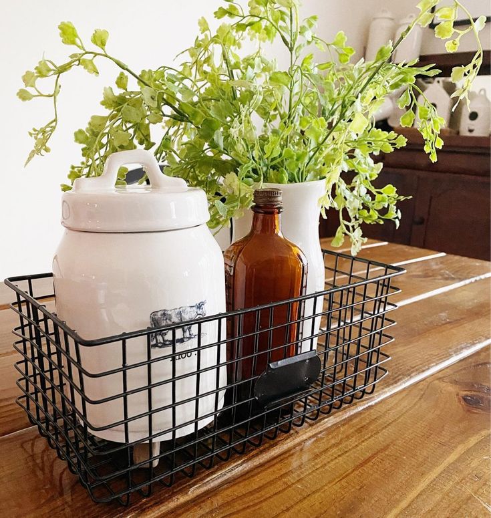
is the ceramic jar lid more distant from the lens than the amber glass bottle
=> no
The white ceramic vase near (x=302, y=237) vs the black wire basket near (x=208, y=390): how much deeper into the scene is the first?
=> 0.087 meters
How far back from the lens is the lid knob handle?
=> 0.547 meters
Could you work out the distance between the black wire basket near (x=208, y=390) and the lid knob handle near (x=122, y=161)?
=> 0.182 meters
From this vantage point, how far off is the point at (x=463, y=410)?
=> 0.677 meters
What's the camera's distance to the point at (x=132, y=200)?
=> 0.517 meters
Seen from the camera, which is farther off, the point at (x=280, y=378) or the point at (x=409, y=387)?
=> the point at (x=409, y=387)
